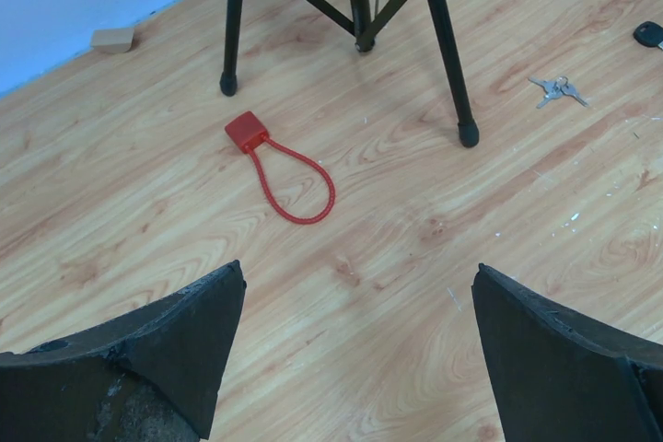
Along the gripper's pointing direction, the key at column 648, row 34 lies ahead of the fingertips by 33cm.
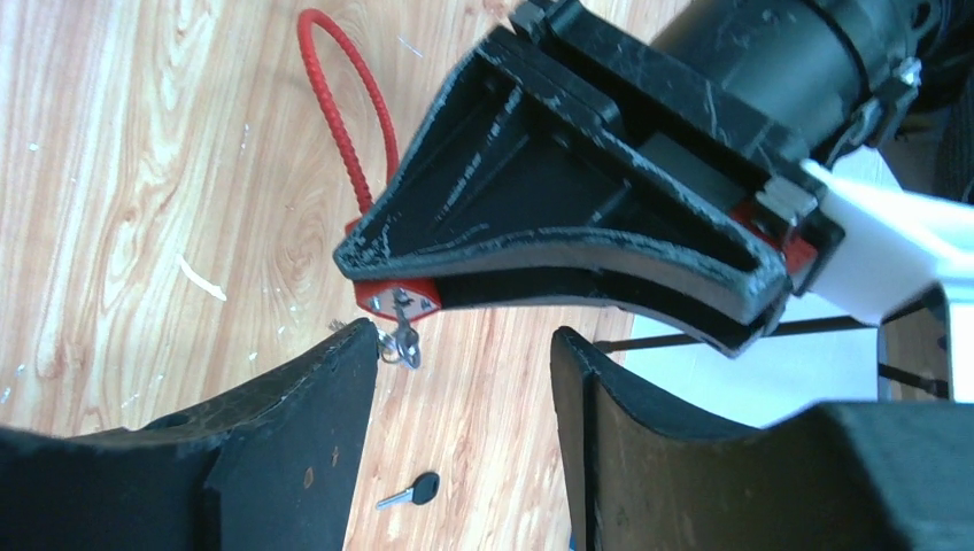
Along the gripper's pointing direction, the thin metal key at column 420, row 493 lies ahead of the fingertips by 4cm.
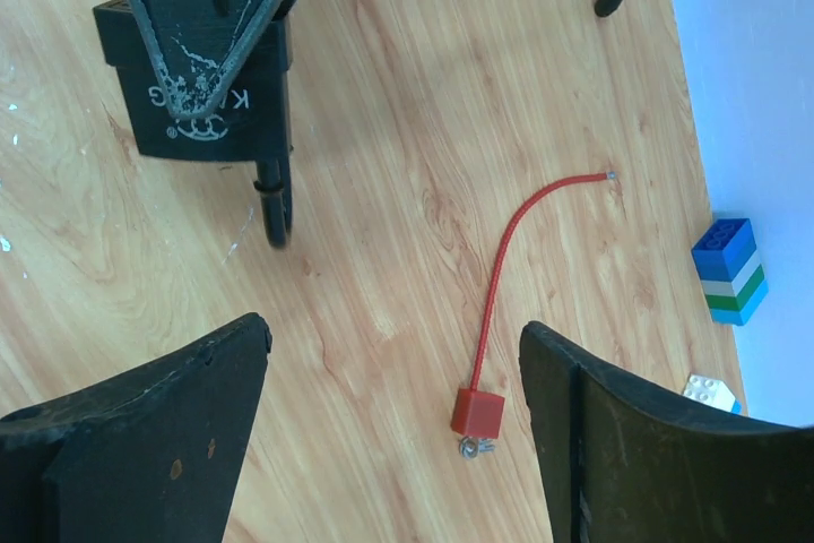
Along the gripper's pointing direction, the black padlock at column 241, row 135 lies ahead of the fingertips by 6cm.
